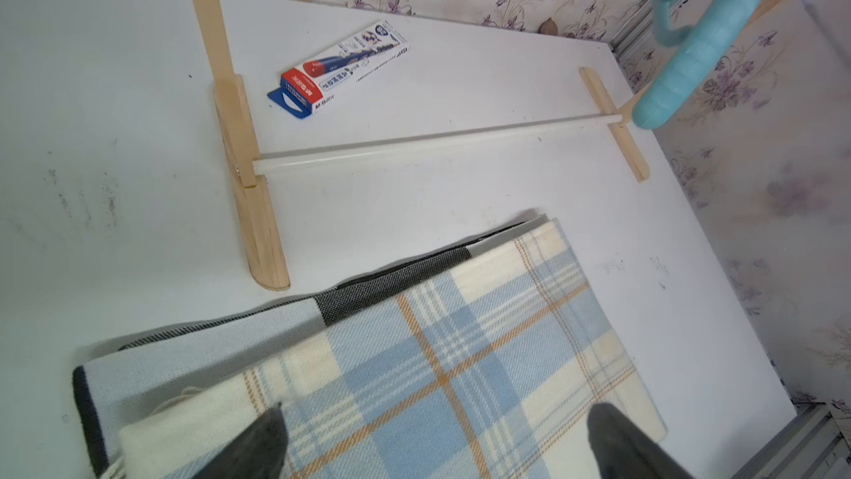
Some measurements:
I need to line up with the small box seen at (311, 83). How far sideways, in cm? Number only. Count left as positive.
14.9
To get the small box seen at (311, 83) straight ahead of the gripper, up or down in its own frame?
up
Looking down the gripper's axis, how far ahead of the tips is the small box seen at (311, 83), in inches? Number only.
13.7
